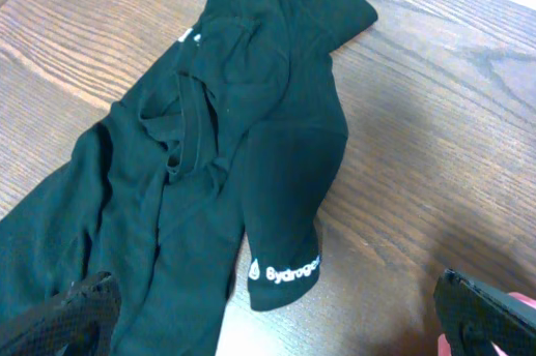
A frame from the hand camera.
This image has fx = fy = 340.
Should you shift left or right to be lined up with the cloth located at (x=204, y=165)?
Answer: left
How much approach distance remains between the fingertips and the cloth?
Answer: ~198 mm
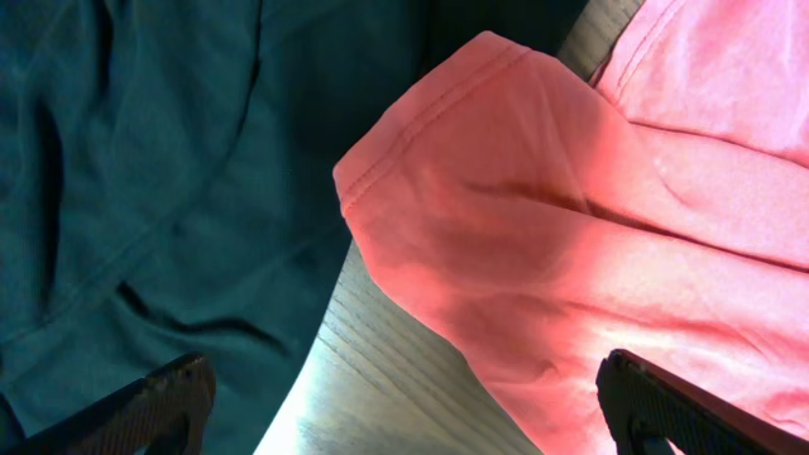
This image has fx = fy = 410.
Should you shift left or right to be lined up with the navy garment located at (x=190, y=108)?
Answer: left
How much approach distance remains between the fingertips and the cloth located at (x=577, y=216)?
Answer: ~142 mm
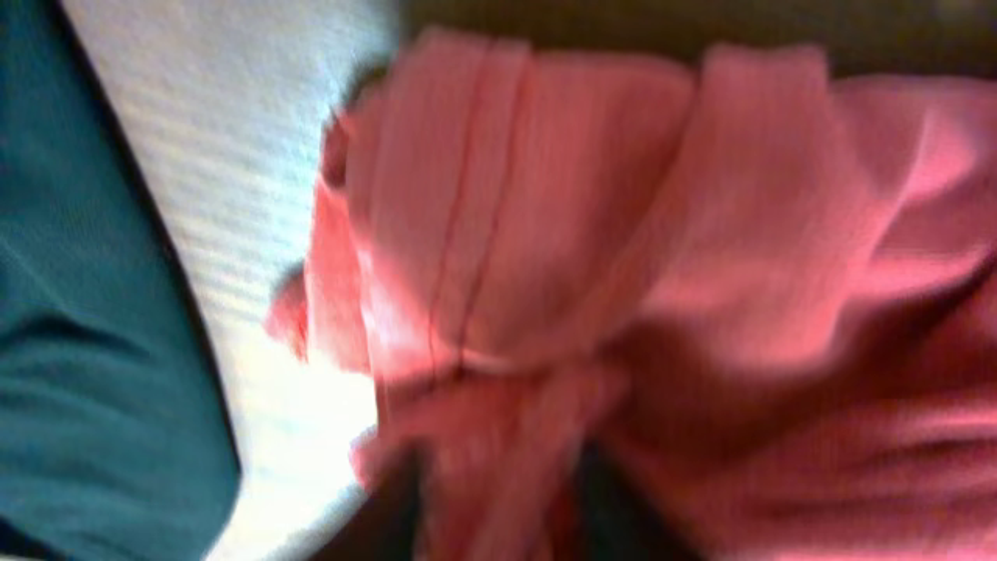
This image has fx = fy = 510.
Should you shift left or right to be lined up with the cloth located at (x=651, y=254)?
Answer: right
